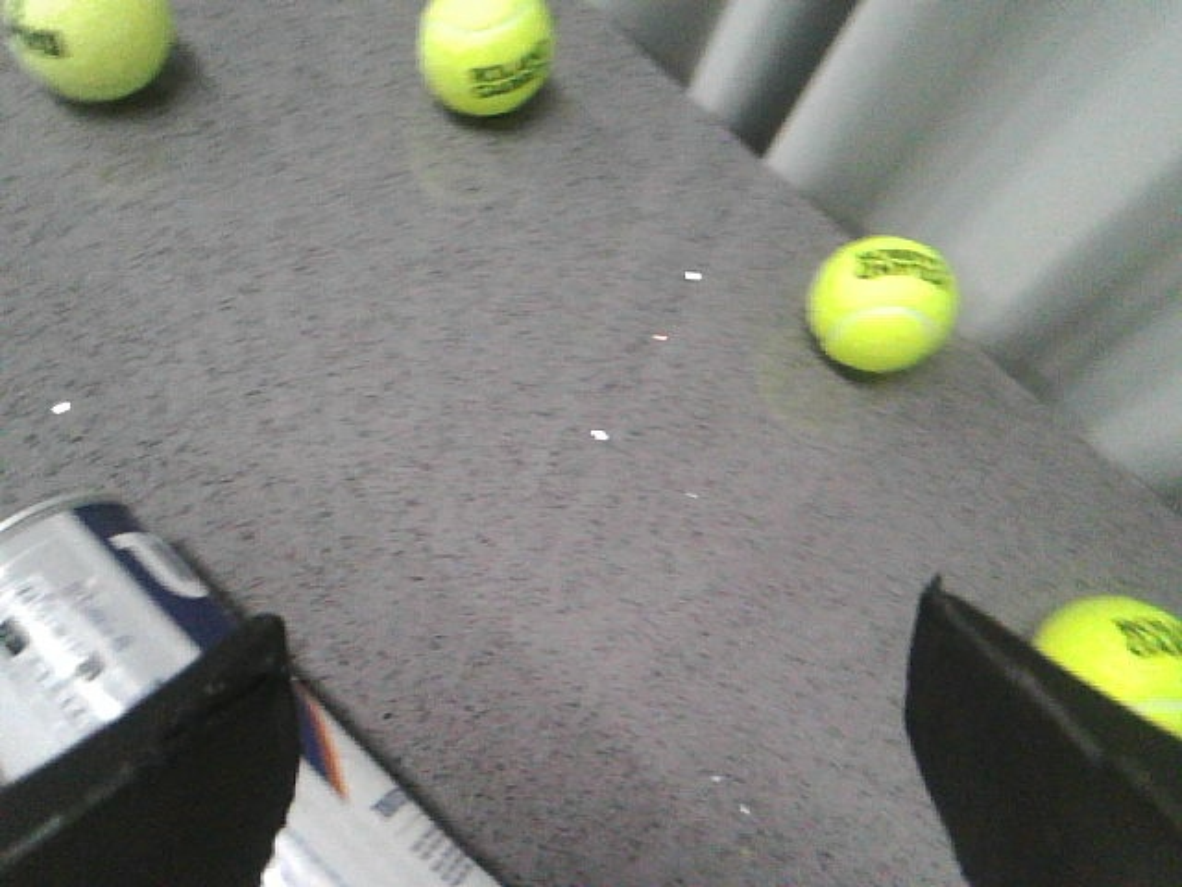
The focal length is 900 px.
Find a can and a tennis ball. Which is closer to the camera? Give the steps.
Can: pixel (104, 610), depth ≈ 27.8 cm
Tennis ball: pixel (883, 300), depth ≈ 41.9 cm
Comparison: 27.8 < 41.9
Closer: can
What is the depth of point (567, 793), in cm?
32.9
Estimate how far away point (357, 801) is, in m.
0.28
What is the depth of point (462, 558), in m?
0.37
